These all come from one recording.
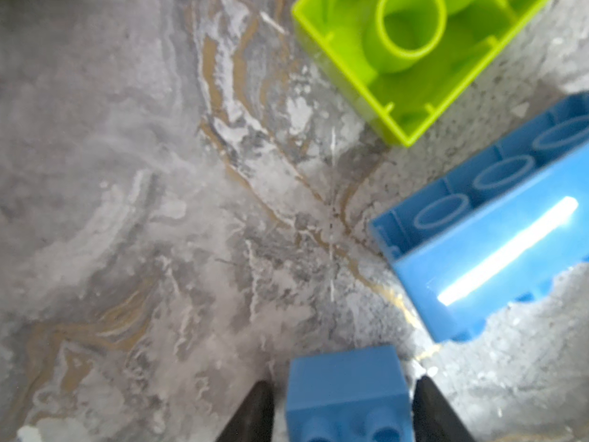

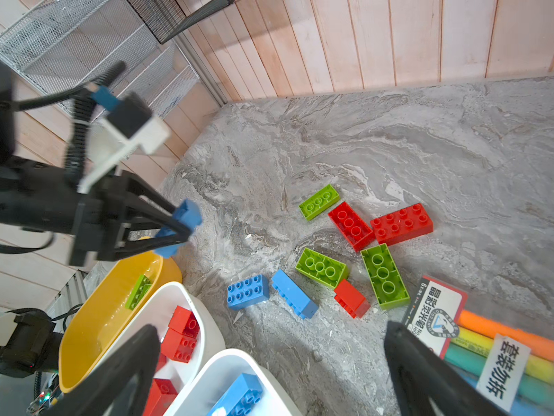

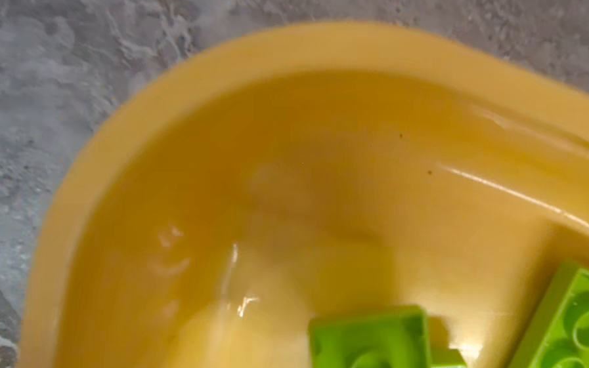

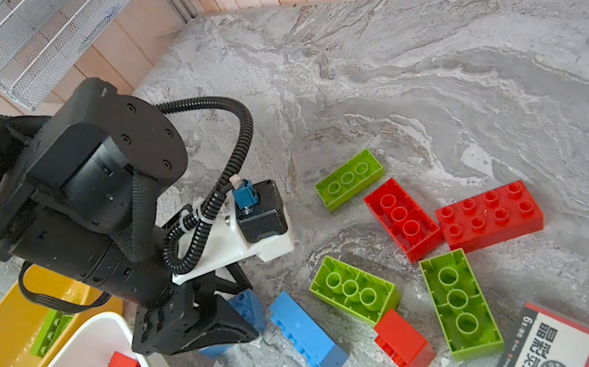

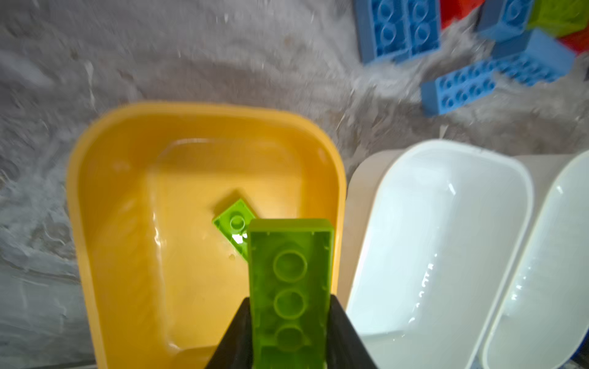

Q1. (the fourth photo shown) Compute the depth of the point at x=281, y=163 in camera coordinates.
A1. 45.6 cm.

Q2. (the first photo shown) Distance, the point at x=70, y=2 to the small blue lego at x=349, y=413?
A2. 11.1 cm.

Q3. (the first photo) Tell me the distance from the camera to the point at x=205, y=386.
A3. 10.2 cm.

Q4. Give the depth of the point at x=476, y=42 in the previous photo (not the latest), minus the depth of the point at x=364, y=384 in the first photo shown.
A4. 34.1 cm.

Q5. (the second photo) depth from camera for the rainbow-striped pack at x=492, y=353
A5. 20.6 cm.

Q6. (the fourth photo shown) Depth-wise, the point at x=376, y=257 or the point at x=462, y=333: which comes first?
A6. The point at x=462, y=333.

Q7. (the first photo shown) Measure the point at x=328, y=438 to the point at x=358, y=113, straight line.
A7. 7.4 cm.

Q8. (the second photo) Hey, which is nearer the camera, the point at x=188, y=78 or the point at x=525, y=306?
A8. The point at x=525, y=306.

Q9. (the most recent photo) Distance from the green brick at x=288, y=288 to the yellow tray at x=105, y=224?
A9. 12.9 cm.

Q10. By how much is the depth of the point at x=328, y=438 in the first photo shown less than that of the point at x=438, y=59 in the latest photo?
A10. 13.3 cm.

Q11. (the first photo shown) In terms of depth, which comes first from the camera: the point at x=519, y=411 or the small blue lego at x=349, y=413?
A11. The small blue lego at x=349, y=413.

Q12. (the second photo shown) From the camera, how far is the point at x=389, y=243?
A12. 30.5 cm.

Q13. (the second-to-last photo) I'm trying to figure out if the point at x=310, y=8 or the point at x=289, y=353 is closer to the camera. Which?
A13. The point at x=289, y=353.

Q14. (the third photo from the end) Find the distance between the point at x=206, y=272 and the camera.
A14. 13.3 cm.

